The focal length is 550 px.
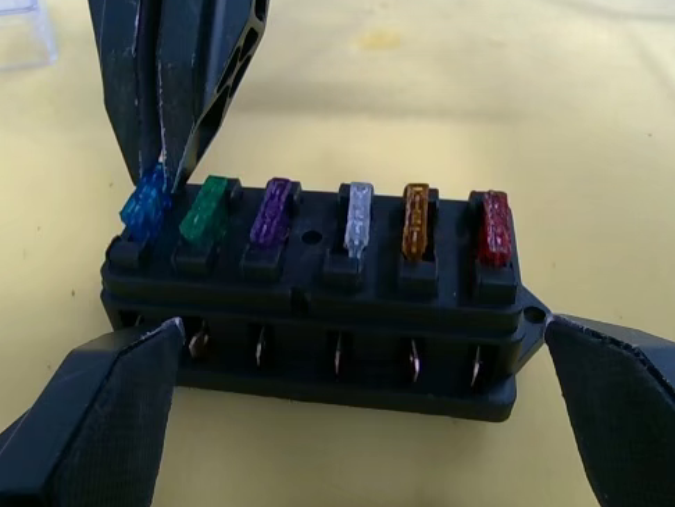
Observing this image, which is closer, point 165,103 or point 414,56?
point 165,103

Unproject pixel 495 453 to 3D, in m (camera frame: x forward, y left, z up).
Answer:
(0.121, -0.035, -0.044)

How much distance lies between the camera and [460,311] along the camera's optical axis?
4.52 inches

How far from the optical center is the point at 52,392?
68 millimetres

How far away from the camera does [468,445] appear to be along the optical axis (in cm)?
12.2

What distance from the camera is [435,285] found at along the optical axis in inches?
4.48

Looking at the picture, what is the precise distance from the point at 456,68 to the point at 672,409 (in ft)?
0.613

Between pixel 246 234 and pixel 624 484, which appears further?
pixel 246 234

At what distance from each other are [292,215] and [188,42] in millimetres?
43

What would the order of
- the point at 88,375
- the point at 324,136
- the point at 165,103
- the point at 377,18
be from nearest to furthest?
the point at 88,375 < the point at 165,103 < the point at 324,136 < the point at 377,18

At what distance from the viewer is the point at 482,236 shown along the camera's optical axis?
12.0 cm

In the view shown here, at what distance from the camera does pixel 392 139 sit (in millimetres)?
195

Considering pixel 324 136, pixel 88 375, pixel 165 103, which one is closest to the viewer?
pixel 88 375

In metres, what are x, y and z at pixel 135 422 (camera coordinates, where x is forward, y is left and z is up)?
(0.078, 0.029, -0.025)

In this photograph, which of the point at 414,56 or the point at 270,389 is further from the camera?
the point at 414,56

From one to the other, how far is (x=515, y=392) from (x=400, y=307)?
0.035 meters

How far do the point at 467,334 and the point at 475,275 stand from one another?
0.012 meters

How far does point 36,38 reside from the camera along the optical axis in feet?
0.750

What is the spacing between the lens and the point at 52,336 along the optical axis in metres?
0.135

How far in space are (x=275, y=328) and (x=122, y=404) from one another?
48mm

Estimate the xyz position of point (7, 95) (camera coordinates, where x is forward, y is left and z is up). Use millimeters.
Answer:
(204, 124, 60)

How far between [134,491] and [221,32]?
8.8cm

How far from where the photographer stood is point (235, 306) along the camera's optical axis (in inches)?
4.61
